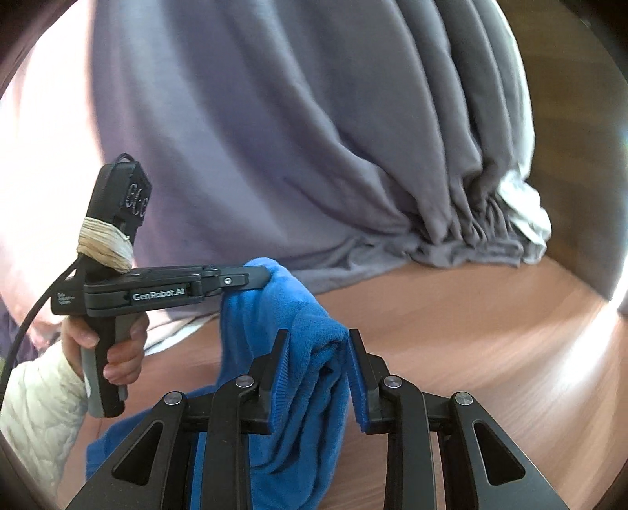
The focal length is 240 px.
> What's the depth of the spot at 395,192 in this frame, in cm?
34.7 cm
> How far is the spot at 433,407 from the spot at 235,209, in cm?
30.5 cm
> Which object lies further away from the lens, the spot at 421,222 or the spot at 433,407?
the spot at 421,222
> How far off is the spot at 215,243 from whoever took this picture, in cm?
31.3 cm
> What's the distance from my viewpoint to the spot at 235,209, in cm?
30.1 cm
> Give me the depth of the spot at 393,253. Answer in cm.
43.5 cm
